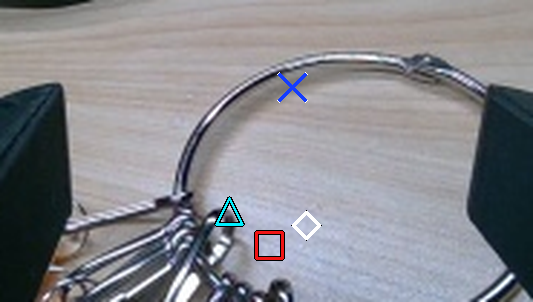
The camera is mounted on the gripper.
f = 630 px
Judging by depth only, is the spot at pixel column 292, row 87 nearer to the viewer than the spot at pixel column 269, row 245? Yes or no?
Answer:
no
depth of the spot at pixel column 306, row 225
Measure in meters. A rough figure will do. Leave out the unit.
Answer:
0.15
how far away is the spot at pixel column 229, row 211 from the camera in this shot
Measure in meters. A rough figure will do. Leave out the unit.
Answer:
0.15
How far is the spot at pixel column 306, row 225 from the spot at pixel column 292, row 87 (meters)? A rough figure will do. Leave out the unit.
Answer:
0.05
